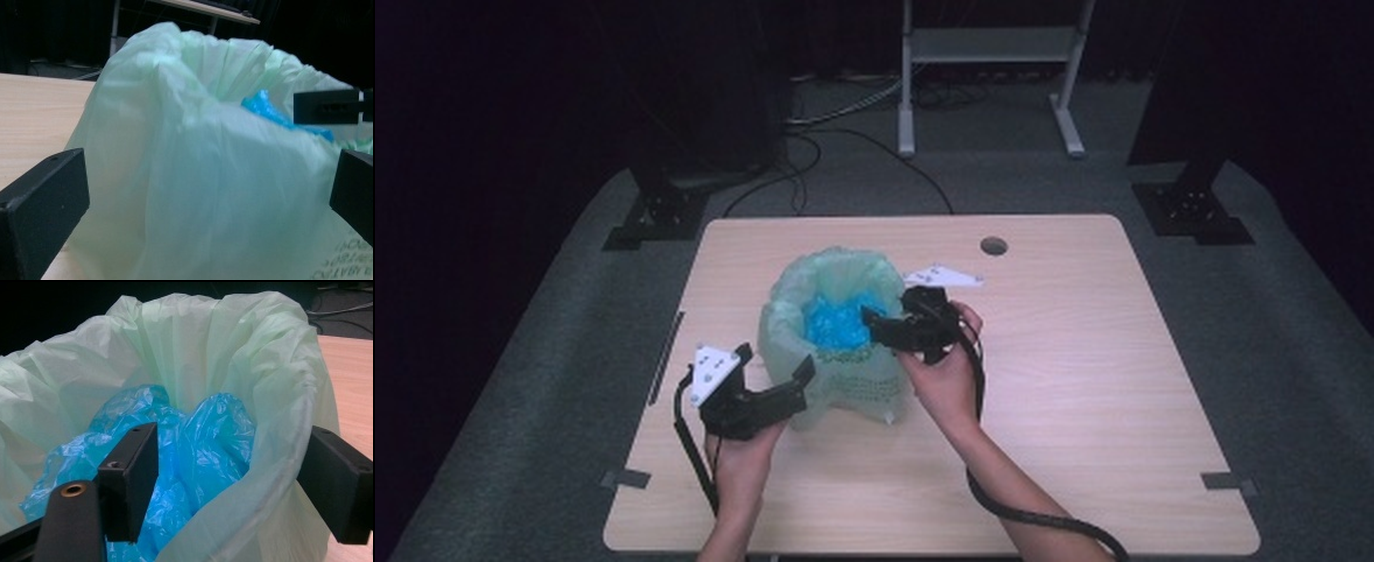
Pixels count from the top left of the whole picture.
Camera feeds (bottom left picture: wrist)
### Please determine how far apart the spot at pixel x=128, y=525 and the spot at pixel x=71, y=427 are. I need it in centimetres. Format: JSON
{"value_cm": 15.6}

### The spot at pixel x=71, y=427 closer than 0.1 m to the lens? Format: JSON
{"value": false}

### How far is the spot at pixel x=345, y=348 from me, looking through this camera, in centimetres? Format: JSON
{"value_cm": 33.5}

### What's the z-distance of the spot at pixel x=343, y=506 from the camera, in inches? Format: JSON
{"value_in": 2.7}

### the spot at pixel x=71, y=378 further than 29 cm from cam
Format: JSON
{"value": false}

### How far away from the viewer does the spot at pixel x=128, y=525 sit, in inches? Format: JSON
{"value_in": 2.8}

